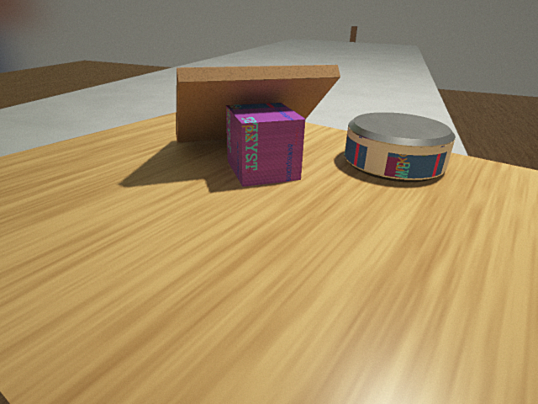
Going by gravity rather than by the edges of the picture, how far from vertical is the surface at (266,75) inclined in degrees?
37°
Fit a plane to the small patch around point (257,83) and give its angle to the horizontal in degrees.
42°
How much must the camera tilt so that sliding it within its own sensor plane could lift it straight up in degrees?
28°
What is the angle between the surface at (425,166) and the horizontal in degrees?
90°
